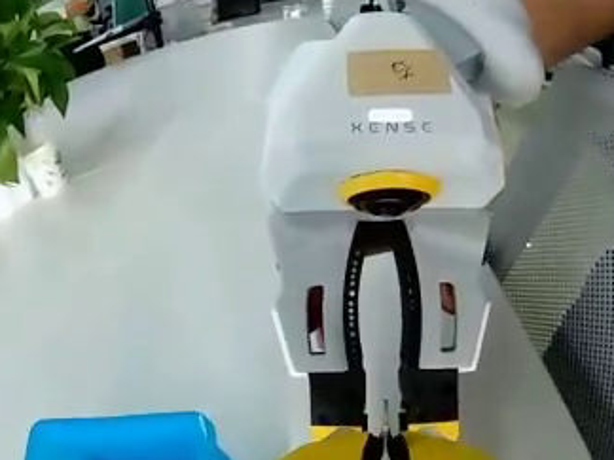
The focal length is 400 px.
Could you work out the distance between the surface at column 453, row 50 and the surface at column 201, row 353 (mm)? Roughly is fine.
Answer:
240
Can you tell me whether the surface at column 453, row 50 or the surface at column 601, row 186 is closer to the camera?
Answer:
surface at column 453, row 50
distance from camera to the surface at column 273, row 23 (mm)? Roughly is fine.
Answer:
1420
